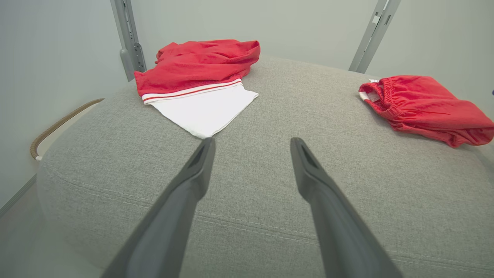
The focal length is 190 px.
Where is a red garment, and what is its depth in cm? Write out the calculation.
Position in the image: (199, 66)
Endpoints: (135, 77), (259, 54)
Apparent size = √((259 − 135)² + (77 − 54)²) = 126 px
True size ≈ 22.5 cm
Distance from the camera = focal length × true size ÷ apparent size = 190 × 22.5 ÷ 126 = 33.9 cm
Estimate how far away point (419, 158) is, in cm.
25.7
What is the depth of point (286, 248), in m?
0.196
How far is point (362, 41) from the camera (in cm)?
74.2
